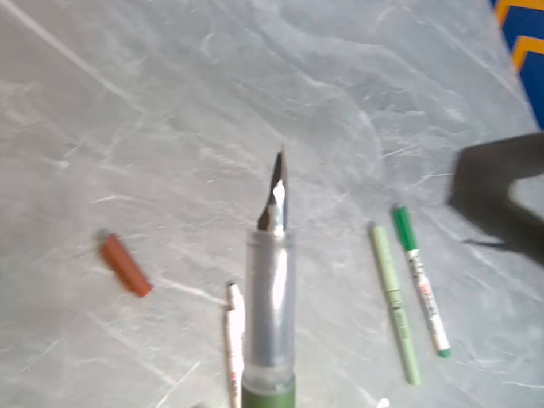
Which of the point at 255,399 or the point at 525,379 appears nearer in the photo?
the point at 255,399

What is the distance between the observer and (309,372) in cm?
29.3

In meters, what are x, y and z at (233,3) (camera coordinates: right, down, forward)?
(-0.036, -0.171, 0.371)

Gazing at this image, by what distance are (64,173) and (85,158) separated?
0.017 metres

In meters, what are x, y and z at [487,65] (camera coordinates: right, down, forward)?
(0.317, -0.188, 0.592)

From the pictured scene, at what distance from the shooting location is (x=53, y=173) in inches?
9.72

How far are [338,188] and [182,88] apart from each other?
16.0 centimetres

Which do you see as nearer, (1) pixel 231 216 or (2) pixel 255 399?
(2) pixel 255 399

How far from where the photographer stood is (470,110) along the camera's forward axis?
1.739ft

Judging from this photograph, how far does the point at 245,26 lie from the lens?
370 mm

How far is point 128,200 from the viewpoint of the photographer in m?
0.265

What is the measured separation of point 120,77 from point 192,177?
86 millimetres

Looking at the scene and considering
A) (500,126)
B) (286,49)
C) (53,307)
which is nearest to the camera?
(53,307)

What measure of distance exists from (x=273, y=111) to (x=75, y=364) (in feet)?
0.800

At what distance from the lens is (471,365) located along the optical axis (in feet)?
1.267

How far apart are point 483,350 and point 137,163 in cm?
38.5

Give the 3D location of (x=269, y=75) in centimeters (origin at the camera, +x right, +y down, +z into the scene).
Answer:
(-0.3, -10.9, 36.7)

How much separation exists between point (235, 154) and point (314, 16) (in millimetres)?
195

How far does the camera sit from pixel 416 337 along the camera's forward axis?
0.361 metres

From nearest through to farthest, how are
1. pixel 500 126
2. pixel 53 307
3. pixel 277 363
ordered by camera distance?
pixel 277 363
pixel 53 307
pixel 500 126

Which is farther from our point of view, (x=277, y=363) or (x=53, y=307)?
(x=53, y=307)

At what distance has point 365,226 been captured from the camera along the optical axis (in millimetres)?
369

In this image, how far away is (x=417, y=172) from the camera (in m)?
0.434
